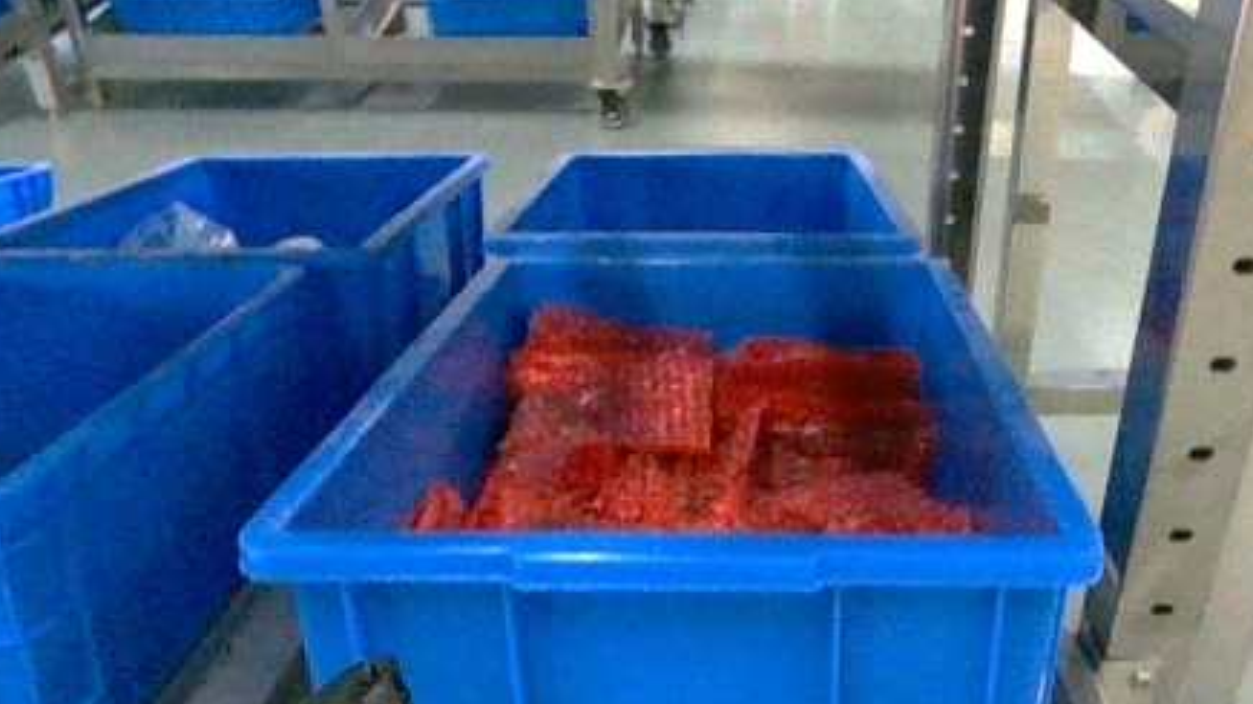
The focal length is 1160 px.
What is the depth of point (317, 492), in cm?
50.6
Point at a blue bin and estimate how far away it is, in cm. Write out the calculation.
Pixel: (610, 682)
Endpoints: (242, 548), (1099, 548)
Span in pixels = 1099 - 242 = 857 px
Real span ≈ 34.0 cm
Depth = focal length × real span / span in pixels = 1160 × 34.0 / 857 = 46.0 cm
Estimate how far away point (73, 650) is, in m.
0.57
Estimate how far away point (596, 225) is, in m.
1.33
